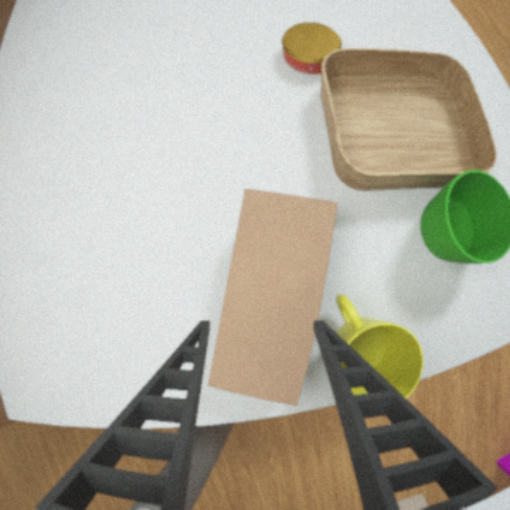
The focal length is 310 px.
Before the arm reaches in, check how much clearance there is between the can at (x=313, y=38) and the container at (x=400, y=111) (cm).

0.8

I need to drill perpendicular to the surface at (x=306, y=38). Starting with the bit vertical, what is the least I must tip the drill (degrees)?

0

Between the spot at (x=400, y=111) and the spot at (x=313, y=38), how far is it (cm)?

15.3

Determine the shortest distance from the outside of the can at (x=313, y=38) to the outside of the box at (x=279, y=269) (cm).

20.4

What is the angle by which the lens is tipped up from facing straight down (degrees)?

9

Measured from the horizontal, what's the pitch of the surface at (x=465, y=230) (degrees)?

2

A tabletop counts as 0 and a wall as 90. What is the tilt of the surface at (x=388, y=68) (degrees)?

88

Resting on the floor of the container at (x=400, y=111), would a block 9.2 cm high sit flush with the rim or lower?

No

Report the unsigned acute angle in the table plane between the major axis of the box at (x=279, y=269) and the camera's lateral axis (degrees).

80

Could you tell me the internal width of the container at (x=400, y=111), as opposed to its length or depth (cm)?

16.9

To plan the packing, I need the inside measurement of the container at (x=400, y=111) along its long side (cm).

20.3

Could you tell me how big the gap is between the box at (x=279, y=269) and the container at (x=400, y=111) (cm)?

5.0

